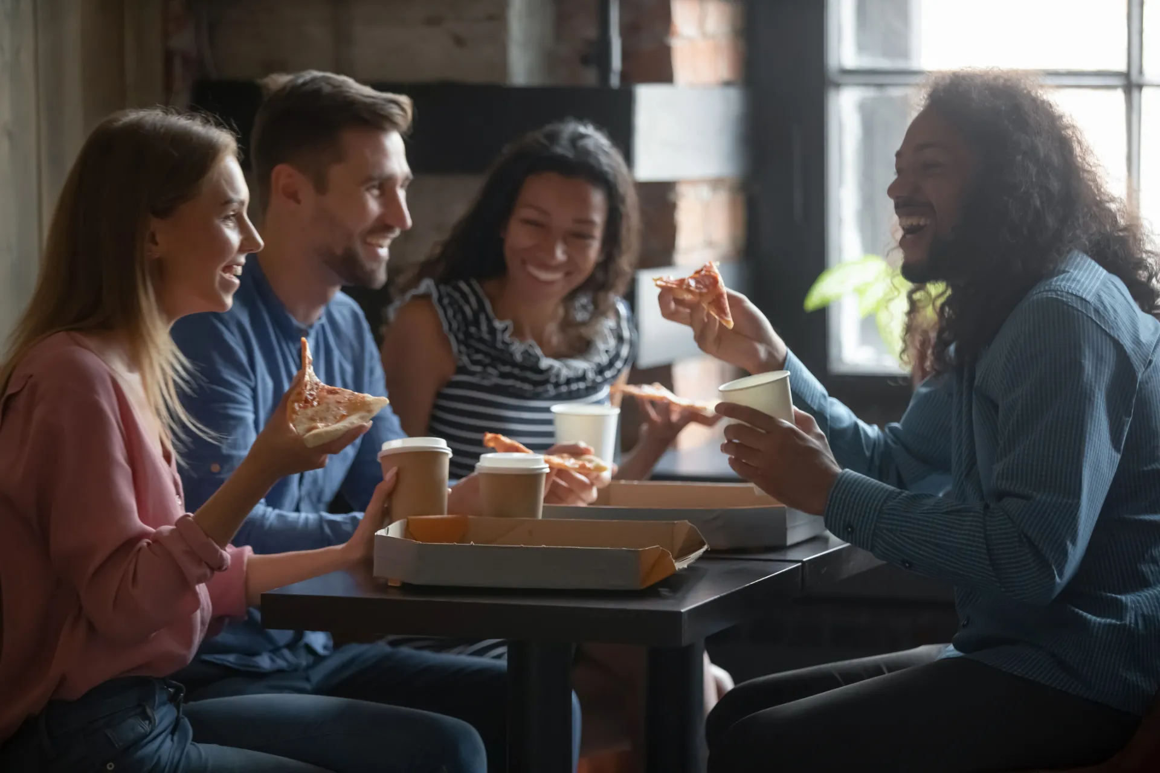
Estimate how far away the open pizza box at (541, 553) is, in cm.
332.1
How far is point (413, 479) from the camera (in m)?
3.532
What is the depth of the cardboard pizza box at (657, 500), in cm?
356.9
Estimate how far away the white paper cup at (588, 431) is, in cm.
392.1
